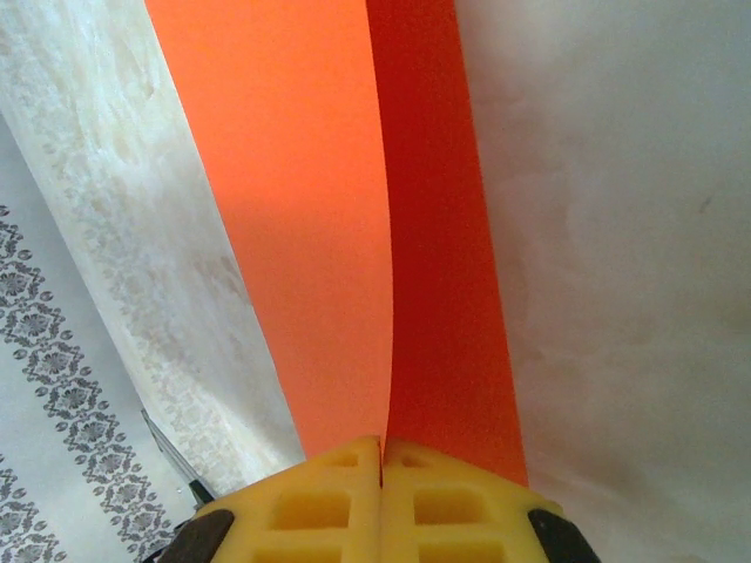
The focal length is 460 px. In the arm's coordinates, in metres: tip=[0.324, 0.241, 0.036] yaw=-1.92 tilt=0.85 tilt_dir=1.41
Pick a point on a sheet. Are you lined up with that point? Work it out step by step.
Sheet: pixel (305, 211)
Where the gripper would land if lowered vertically: (457, 399)
Error right in the picture ≈ -0.051 m
Error up in the picture ≈ 0.030 m
Picture right, in the arm's axes = (cos(yaw), sin(yaw)) = (cos(-1.92), sin(-1.92)) = (-0.342, -0.940)
Picture up, in the arm's axes = (-sin(yaw), cos(yaw)) = (0.940, -0.342)
Move = error right × picture right + error up × picture up = -0.051 × (-0.342, -0.940) + 0.030 × (0.940, -0.342) = (0.046, 0.038) m
Goal = tip + move = (0.324, 0.241) + (0.046, 0.038) = (0.370, 0.279) m
Length of the move = √(0.046² + 0.038²) = 0.060 m
Lined up (within 0.02 m)? 0.060 ≥ 0.02, so no
